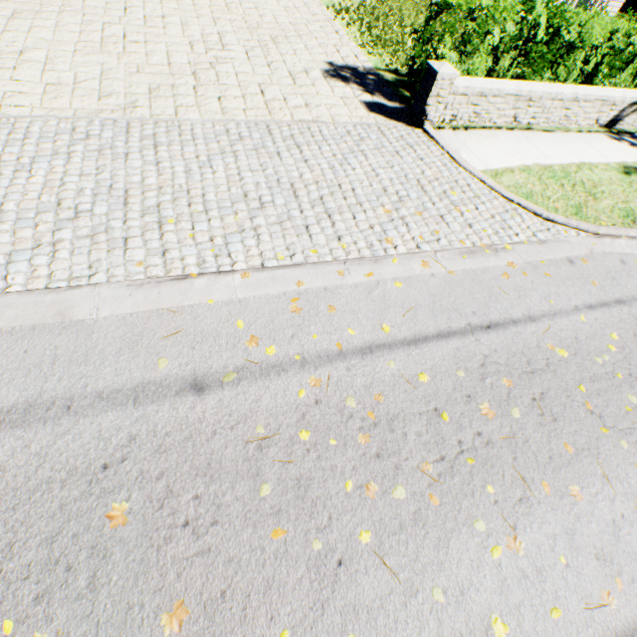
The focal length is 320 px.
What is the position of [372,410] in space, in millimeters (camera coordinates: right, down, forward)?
(515, 874, 3023)

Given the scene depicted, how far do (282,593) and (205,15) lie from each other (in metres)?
10.9

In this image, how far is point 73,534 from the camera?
2197 mm

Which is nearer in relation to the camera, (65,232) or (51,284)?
(51,284)

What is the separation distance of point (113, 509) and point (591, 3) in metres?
25.0

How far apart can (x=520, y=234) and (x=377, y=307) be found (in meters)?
2.96

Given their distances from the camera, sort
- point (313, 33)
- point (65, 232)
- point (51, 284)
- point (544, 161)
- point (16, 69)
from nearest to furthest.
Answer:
point (51, 284)
point (65, 232)
point (16, 69)
point (544, 161)
point (313, 33)

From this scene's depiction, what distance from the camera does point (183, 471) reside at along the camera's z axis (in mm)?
2508

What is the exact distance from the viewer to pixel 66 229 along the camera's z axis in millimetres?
3504

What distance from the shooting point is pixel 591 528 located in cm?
279

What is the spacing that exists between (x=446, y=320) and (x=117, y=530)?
360cm

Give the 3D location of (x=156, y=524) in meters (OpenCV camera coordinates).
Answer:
(-1.17, 1.49, 2.31)

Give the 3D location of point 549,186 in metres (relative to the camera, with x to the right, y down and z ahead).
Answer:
(4.17, -2.37, 5.73)

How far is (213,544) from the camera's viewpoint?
90.4 inches

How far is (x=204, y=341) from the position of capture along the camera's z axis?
3117 mm

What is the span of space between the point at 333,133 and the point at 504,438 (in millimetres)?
5334

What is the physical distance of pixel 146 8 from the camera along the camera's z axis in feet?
23.8

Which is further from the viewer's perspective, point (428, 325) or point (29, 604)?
point (428, 325)

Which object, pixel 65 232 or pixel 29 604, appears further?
pixel 65 232

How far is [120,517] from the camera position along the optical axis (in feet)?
7.51

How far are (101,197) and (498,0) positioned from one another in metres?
7.11

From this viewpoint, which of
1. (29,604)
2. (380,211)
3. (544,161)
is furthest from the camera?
(544,161)

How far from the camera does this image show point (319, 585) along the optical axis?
227 centimetres
